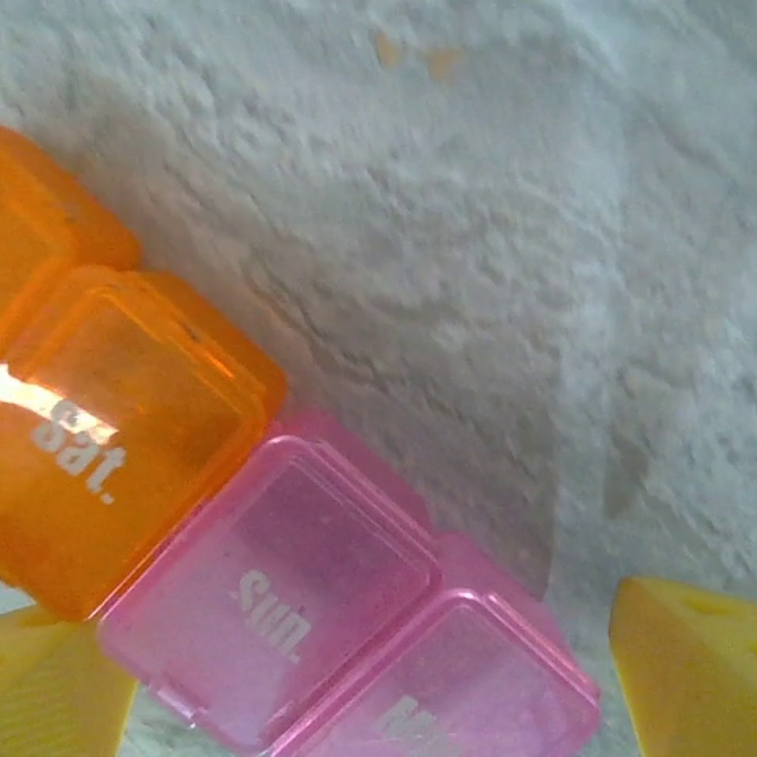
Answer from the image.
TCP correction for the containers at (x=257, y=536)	left 0.014 meters and up 0.025 meters
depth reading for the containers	0.072 meters
